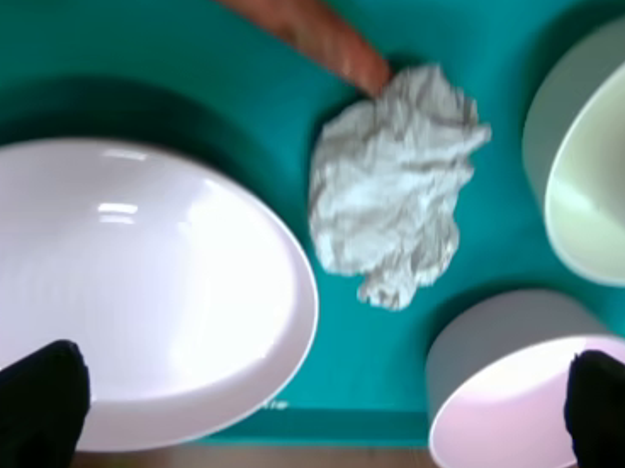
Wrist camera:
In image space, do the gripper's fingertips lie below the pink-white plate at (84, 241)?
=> Yes.
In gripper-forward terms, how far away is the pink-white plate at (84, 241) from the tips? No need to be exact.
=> The approach depth from the fingertips to the pink-white plate at (84, 241) is about 5 inches.
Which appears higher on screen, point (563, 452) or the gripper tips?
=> The gripper tips are higher in the image.
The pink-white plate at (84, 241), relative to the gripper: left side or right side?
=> From the hand's current position, the pink-white plate at (84, 241) is to the left.
